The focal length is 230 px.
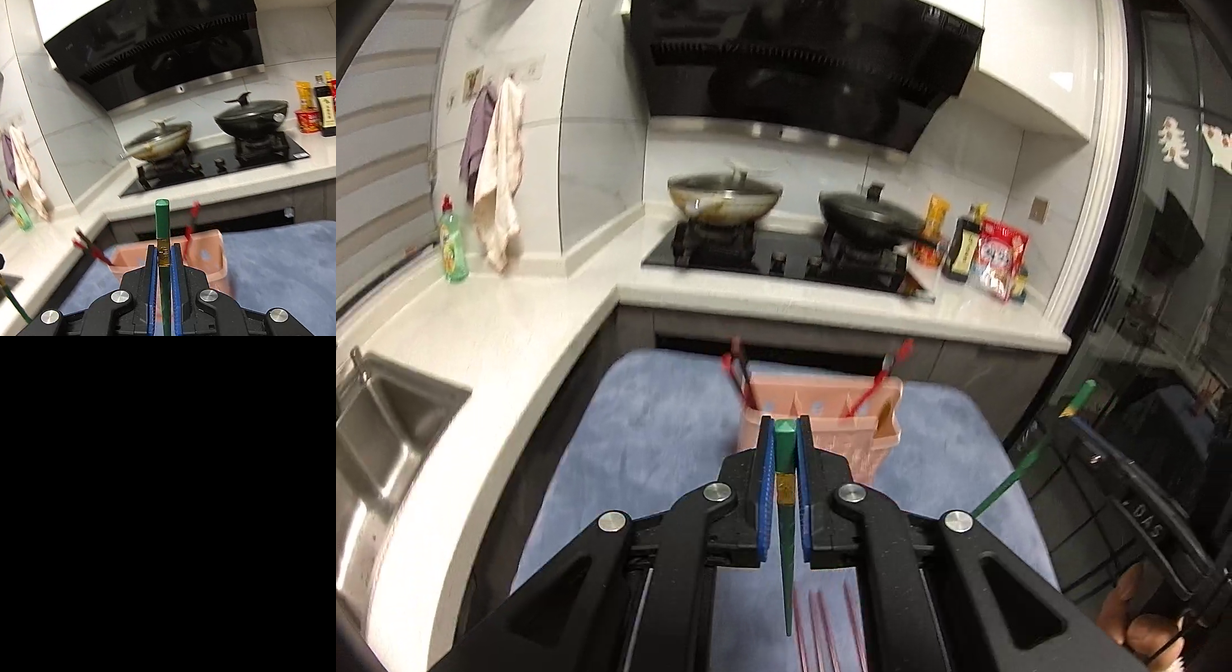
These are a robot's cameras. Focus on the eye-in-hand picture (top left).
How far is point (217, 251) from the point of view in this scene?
1.155 feet

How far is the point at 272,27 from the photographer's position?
3.089ft

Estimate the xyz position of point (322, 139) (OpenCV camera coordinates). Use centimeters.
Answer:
(65.5, -14.2, 80.3)

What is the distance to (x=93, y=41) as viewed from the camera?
2.732 feet

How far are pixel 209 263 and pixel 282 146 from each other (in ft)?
2.157

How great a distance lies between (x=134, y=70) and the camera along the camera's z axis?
1.048 meters

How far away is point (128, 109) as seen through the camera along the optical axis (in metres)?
1.246

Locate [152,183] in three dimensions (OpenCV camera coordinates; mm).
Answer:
(-64, 67, 932)

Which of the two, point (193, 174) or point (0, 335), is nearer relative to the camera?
point (0, 335)

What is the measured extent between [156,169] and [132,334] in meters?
0.993

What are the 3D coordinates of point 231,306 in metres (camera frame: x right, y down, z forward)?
(0.023, 0.048, 0.067)

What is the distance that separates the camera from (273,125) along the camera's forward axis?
78.9 cm

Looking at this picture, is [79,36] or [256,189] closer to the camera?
[256,189]

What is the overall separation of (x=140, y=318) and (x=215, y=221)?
71.2 centimetres

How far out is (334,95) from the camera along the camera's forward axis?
2.507 ft

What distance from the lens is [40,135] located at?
31.53 inches

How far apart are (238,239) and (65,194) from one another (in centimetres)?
69.4

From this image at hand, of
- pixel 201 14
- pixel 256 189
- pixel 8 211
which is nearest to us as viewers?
pixel 256 189

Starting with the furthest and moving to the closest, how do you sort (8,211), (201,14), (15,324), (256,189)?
(8,211)
(201,14)
(256,189)
(15,324)

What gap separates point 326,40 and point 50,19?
1401 mm

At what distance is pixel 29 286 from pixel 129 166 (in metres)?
0.972

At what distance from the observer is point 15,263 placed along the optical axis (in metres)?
0.631

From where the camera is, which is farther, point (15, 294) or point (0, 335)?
point (15, 294)
